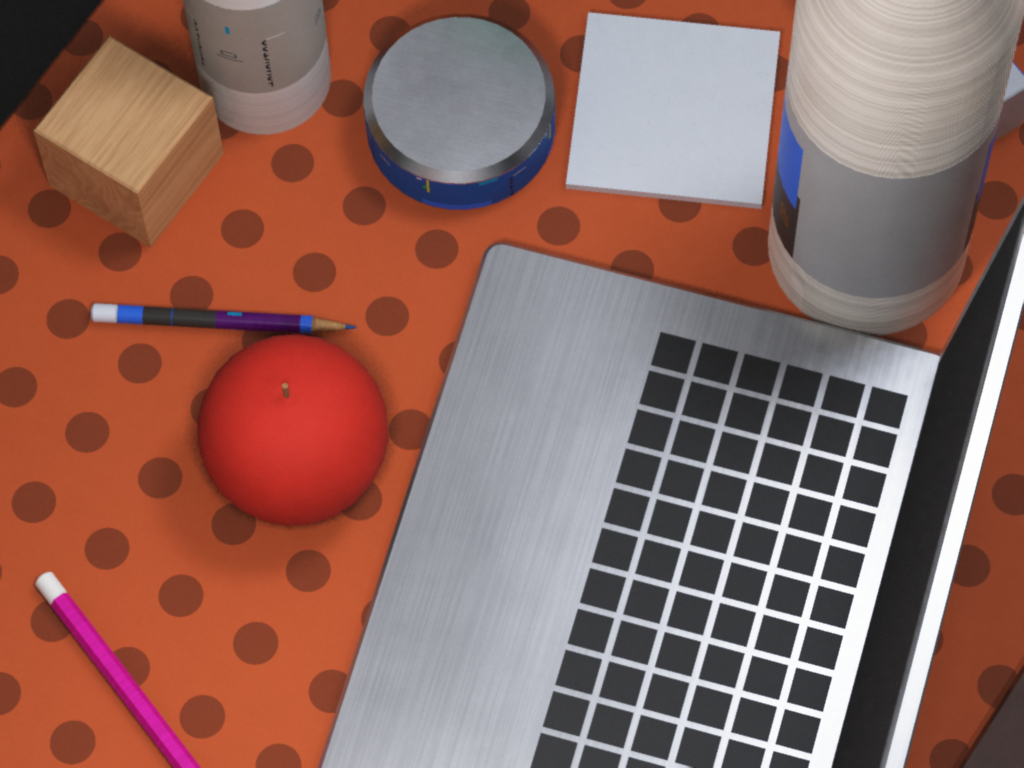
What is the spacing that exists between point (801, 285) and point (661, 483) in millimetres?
108

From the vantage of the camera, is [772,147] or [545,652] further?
[772,147]

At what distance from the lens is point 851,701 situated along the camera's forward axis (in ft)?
4.906

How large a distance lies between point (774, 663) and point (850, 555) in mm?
59

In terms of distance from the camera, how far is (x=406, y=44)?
161.5 cm

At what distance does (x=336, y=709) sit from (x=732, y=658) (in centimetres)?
16.7

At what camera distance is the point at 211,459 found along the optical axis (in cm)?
152.0

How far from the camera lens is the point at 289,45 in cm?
157.1

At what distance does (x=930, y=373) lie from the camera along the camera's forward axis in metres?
1.573

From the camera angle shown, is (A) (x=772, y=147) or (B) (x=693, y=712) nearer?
(B) (x=693, y=712)

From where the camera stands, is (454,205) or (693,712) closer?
(693,712)

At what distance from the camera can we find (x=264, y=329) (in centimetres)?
159.4

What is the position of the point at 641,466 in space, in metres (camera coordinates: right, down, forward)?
(0.056, 0.035, 1.557)

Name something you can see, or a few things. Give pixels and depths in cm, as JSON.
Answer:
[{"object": "tile", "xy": [673, 110], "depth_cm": 163.4}, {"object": "can", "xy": [459, 111], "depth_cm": 160.1}]

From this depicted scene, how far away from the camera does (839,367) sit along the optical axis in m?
1.575

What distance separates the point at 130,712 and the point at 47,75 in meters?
0.308

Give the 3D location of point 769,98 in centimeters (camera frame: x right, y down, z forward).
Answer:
(11.6, -12.9, 163.5)

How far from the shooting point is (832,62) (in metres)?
1.390
